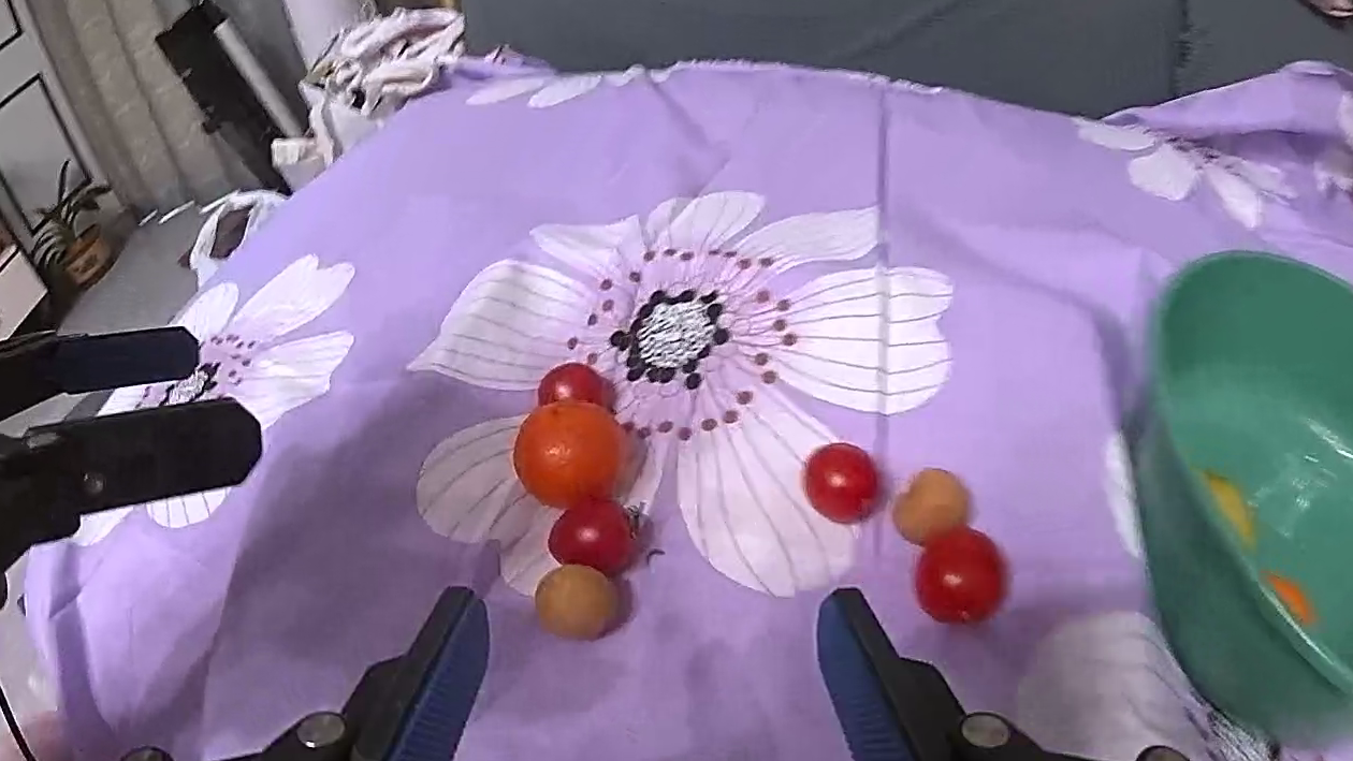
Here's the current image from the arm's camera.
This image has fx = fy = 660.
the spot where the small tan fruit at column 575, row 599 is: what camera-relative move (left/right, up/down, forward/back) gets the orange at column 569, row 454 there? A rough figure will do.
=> Right: 0 inches / down: 2 inches / back: 1 inch.
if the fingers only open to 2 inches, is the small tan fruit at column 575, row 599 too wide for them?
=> No.
